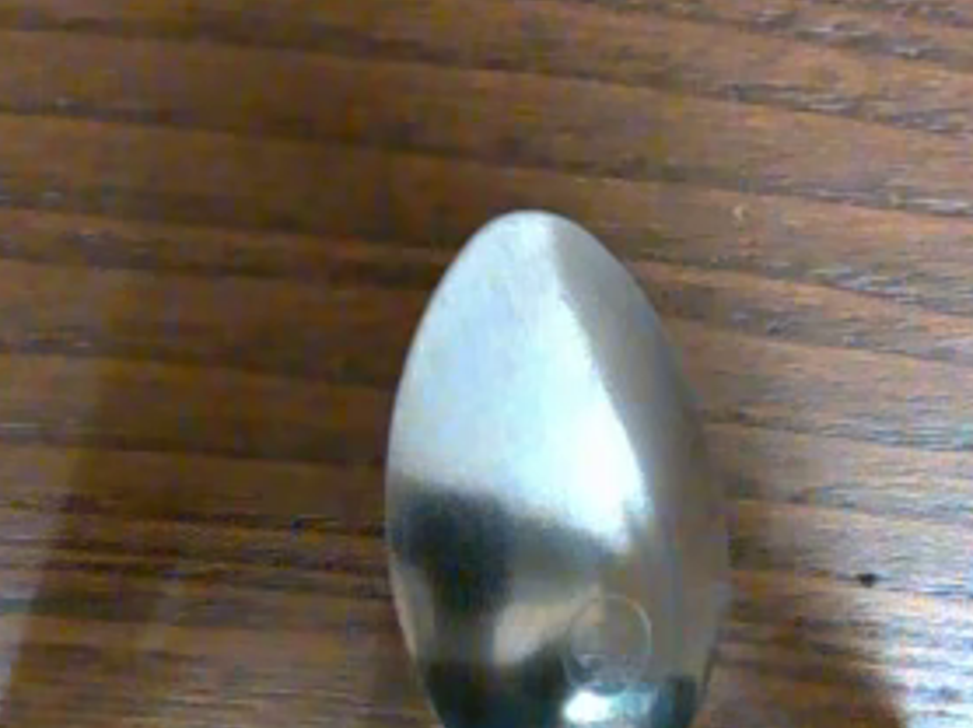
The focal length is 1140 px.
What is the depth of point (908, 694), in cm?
9.4
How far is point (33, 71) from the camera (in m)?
0.081
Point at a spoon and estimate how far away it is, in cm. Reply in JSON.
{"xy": [554, 502], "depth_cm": 7.7}
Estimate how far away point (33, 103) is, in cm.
8.1
